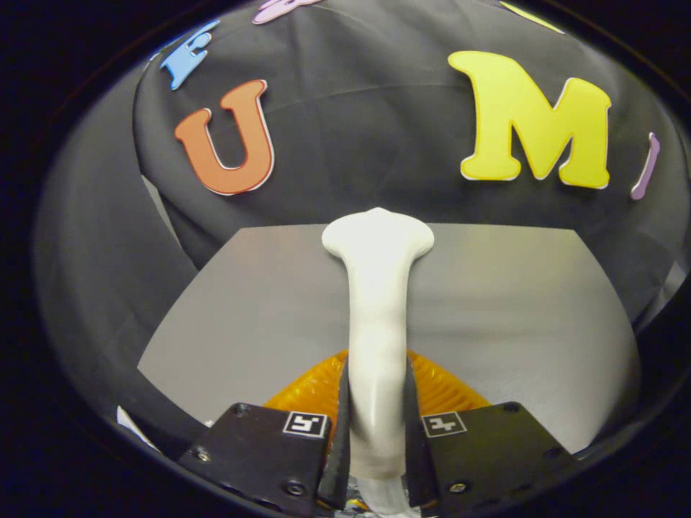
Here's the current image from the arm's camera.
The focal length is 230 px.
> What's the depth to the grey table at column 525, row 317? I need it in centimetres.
It's about 12.9 centimetres away.
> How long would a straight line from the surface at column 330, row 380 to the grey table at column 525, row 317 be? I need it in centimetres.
14.6 centimetres or so.
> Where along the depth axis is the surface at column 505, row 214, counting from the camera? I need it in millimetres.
Roughly 365 millimetres.
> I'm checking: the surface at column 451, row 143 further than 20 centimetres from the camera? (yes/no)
Yes.
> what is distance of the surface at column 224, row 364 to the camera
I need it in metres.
Around 0.145 metres.
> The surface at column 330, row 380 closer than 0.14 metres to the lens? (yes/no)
Yes.
